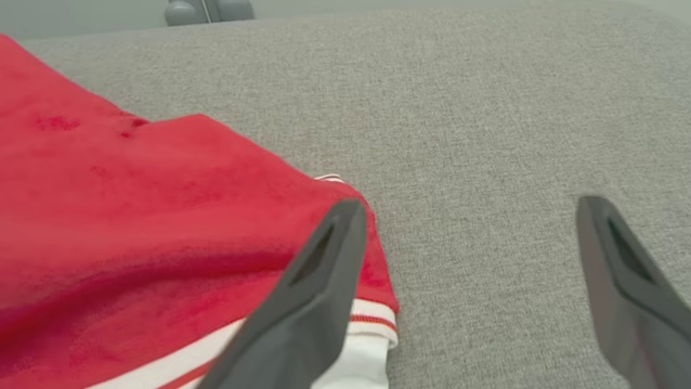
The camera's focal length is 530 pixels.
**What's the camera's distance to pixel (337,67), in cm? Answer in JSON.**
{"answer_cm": 33.1}

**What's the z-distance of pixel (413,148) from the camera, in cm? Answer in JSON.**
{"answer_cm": 27.1}

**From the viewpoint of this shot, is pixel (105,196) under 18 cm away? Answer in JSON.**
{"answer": false}

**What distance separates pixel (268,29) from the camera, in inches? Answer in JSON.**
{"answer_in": 14.9}

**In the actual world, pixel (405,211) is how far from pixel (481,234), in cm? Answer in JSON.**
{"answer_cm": 3.6}

